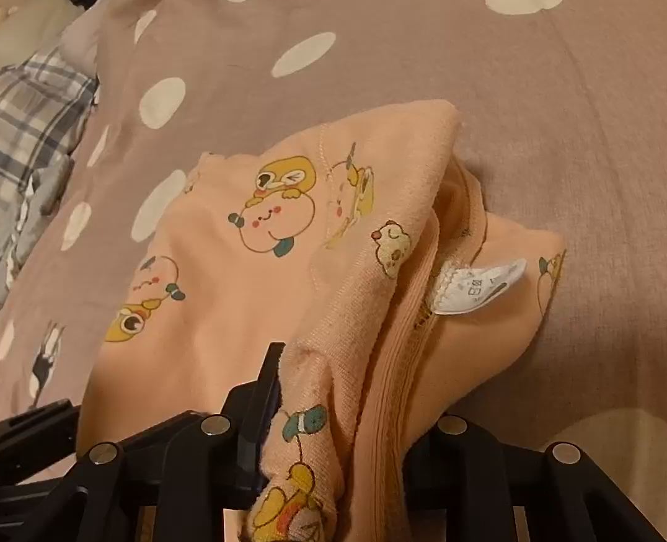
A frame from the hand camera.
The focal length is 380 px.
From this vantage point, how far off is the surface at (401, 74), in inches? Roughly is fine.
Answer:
9 in or so.
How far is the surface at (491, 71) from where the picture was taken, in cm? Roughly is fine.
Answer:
18 cm or so.
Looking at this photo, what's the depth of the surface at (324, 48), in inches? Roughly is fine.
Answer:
Estimated at 12 in.
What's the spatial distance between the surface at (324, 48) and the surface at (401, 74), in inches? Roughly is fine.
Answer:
Around 4 in, point to point.
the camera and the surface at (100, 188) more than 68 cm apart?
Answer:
Nope
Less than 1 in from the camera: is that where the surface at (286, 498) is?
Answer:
Nope
